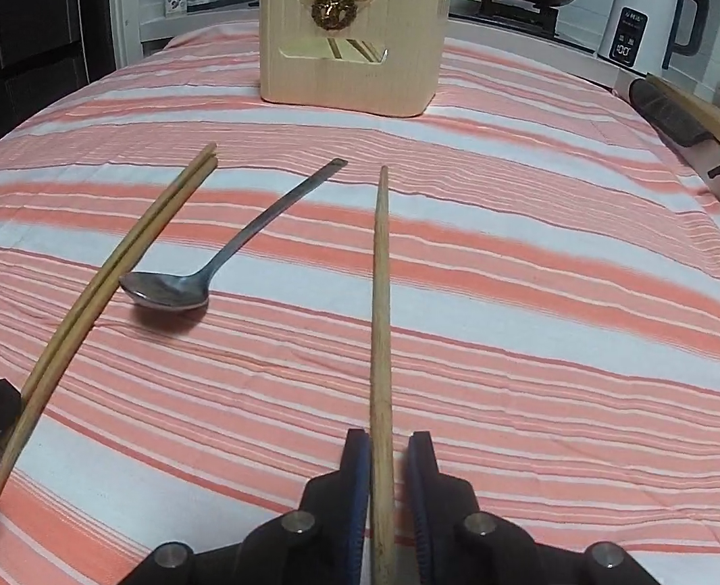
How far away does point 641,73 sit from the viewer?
1.870 ft

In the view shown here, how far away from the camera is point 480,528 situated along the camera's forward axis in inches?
2.74

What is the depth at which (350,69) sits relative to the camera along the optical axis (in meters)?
0.324

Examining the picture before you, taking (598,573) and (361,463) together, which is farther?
(361,463)

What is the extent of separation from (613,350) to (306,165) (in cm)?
21.2

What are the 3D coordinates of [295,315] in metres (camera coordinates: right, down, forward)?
(-0.026, 0.009, 0.167)

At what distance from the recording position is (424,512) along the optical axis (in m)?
0.080

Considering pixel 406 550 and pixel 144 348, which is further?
pixel 144 348

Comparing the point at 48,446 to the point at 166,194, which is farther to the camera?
the point at 166,194

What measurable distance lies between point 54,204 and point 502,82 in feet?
1.736

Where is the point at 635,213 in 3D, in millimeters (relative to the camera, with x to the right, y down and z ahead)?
(201, -63, 254)

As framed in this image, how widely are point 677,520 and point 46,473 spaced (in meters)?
0.228

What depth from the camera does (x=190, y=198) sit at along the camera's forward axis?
234mm

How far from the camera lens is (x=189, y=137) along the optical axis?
30.5 centimetres

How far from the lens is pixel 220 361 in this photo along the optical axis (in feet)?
0.491

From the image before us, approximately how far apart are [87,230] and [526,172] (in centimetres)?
29.8

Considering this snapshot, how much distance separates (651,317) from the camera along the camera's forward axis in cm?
17.8

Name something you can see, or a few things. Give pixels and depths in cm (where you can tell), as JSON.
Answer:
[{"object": "single chopstick", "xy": [379, 303], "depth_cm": 17.3}, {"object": "wooden utensil holder", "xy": [352, 46], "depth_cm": 31.0}, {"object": "white kettle", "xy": [644, 13]}, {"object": "metal spoon", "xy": [171, 289], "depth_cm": 16.0}]
